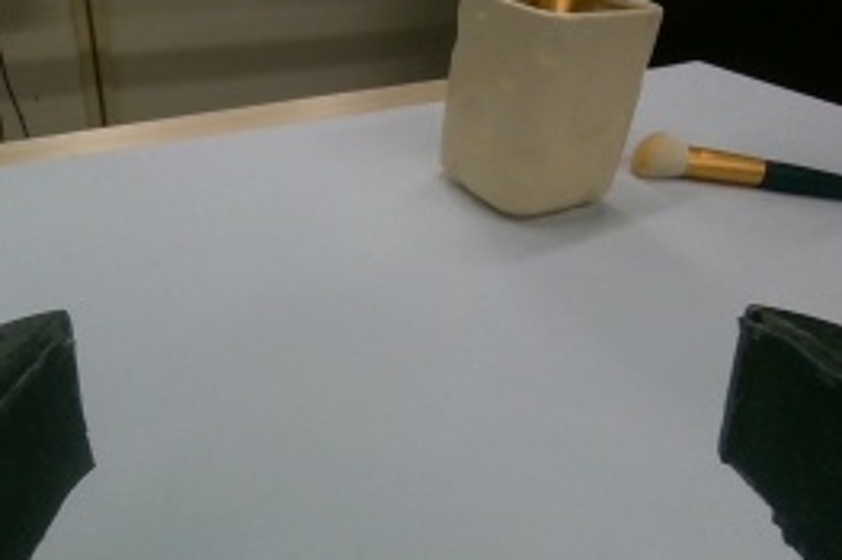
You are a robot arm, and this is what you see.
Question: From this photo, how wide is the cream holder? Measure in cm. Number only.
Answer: 9.4

